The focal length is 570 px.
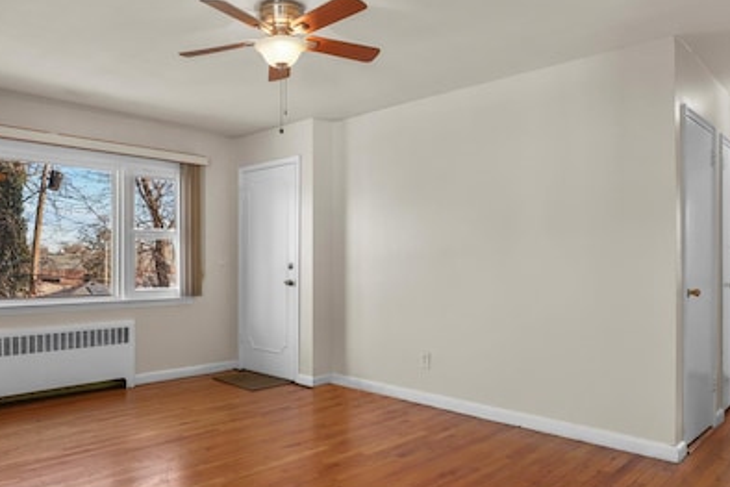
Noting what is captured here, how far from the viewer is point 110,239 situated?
5038 mm

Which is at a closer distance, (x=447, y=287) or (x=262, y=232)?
(x=447, y=287)

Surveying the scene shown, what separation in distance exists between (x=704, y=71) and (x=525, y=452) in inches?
110

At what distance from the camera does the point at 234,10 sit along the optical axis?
2.38 m

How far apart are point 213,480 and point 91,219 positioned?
298 centimetres

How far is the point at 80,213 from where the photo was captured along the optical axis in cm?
482

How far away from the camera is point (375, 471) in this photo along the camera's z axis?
10.5 ft

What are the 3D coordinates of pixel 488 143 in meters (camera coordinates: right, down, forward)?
(0.89, -0.74, 4.38)

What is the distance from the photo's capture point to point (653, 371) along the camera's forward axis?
3626 millimetres

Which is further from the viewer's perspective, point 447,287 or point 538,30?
point 447,287

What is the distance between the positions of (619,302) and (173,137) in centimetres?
413

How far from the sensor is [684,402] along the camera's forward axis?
12.0ft

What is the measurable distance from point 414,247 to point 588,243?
1392mm

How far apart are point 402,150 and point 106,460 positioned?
3.28 metres

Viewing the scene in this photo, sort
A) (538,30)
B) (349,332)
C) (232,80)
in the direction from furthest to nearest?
(349,332)
(232,80)
(538,30)

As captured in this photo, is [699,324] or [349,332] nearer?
[699,324]

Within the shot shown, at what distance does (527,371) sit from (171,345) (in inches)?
130

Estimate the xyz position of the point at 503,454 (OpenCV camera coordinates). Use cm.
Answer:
(82, 129, 355)

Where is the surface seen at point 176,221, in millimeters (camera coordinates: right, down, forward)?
(-1915, -224, 5537)

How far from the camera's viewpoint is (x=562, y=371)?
3970 millimetres

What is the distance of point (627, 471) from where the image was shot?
3.36 metres

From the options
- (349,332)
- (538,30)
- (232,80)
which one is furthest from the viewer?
(349,332)

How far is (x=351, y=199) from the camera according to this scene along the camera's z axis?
534 cm
